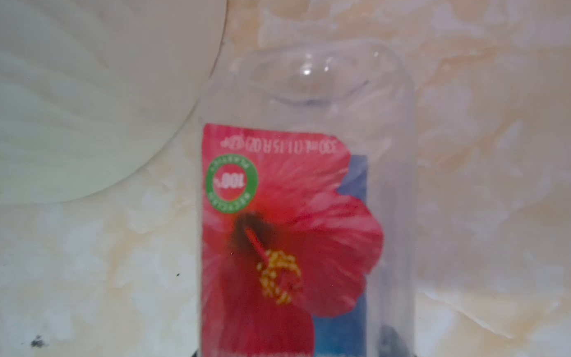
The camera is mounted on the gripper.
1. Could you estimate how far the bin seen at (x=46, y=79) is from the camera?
roughly 0.090 m
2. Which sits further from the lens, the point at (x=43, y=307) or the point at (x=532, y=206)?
the point at (x=43, y=307)
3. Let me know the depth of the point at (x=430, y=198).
roughly 0.135 m
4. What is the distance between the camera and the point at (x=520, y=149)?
roughly 0.130 m
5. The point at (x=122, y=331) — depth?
roughly 0.158 m
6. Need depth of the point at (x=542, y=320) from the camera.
roughly 0.120 m
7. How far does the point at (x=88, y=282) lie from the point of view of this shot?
roughly 0.166 m
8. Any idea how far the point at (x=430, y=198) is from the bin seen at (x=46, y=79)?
roughly 0.158 m
